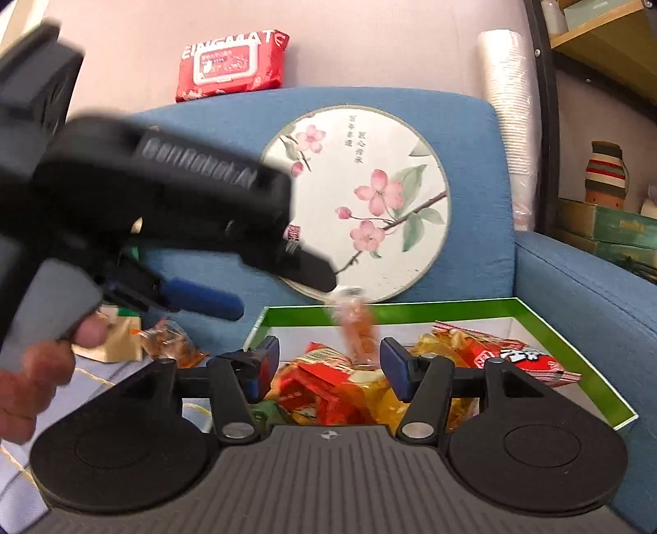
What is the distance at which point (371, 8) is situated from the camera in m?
0.353

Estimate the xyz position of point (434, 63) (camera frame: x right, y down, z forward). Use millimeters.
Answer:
(157, -311, 372)

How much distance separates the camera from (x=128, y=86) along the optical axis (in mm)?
395

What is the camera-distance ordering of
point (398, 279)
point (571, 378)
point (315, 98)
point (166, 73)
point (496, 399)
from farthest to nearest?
1. point (166, 73)
2. point (315, 98)
3. point (398, 279)
4. point (571, 378)
5. point (496, 399)

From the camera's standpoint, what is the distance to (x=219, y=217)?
0.273ft

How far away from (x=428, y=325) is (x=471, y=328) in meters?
0.050

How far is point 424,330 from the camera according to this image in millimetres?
305

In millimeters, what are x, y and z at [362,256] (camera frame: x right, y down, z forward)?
(31, -11, 302)

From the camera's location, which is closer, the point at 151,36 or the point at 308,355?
the point at 308,355

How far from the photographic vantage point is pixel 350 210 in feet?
0.969

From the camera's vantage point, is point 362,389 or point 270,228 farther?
point 362,389

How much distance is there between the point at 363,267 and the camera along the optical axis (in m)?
0.304

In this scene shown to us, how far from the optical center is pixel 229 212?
82 millimetres

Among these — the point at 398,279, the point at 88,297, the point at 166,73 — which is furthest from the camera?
the point at 166,73

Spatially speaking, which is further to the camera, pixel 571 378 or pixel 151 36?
pixel 151 36

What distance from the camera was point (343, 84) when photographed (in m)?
0.390

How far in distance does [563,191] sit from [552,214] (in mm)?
44

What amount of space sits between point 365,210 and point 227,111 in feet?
0.750

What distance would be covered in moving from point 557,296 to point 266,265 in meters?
0.271

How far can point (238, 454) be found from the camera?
0.159ft

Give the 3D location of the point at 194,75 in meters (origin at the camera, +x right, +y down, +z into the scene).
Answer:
(-0.198, -0.277, 0.346)

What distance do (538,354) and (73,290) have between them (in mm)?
275

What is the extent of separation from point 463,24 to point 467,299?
0.440 meters
